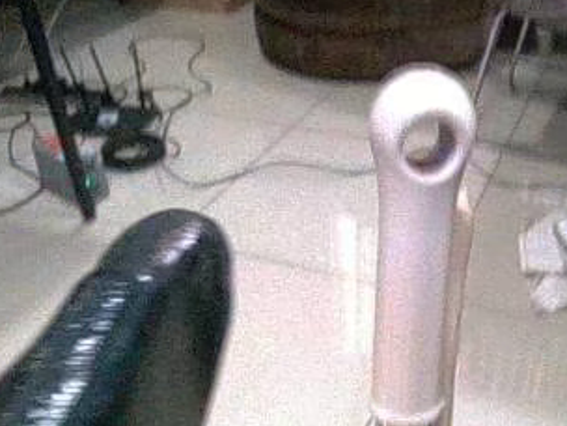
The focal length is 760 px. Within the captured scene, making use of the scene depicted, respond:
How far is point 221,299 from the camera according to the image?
9.8 centimetres

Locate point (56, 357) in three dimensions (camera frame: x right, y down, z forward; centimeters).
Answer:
(-2.0, 1.3, 7.1)

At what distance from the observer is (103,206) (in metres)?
1.59

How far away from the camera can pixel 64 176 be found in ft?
5.21

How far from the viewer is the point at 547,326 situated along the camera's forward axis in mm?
1179

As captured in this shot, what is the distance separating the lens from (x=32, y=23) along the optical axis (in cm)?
137.0

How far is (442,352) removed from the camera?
0.19 m

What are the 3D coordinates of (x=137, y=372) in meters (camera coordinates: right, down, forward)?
(-0.013, 0.014, 0.071)

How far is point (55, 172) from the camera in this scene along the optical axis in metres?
1.61

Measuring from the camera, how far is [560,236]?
128.6cm

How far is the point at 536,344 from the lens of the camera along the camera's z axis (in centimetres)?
114.7

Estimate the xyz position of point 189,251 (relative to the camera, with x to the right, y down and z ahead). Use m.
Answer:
(-0.011, 0.004, 0.090)
